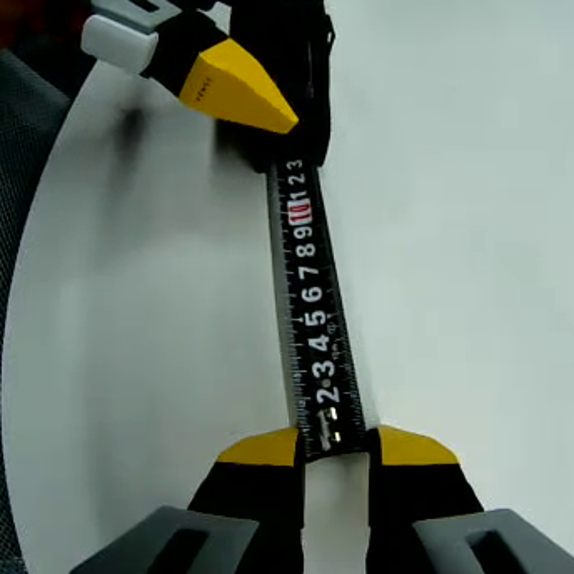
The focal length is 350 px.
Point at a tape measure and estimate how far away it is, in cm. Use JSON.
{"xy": [312, 327], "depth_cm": 12.1}
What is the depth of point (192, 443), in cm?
11.5
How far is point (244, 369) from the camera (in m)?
0.129
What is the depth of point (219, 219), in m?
0.162
